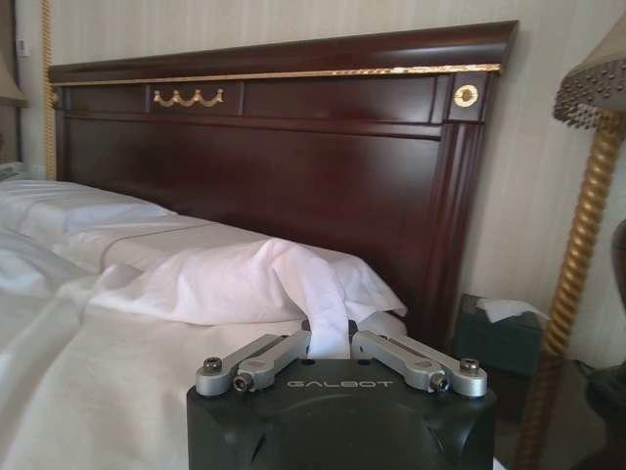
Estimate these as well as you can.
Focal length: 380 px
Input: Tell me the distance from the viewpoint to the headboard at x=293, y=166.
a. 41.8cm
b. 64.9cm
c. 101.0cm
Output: c
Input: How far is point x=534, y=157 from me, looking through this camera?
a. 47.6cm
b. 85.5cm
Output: b
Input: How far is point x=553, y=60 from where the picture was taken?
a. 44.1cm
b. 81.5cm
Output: b
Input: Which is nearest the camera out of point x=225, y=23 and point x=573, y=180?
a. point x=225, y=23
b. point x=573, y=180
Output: b
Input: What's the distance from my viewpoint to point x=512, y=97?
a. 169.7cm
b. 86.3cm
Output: b
